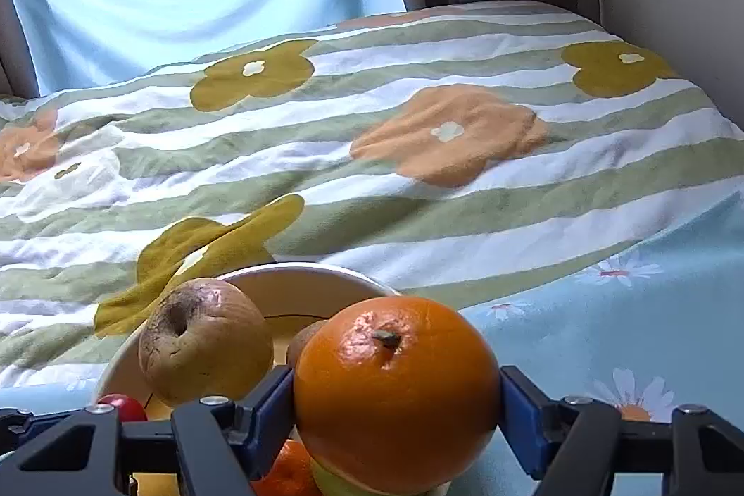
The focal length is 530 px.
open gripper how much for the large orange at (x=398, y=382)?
5.0 cm.
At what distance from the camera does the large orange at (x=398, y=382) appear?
11.5 cm.
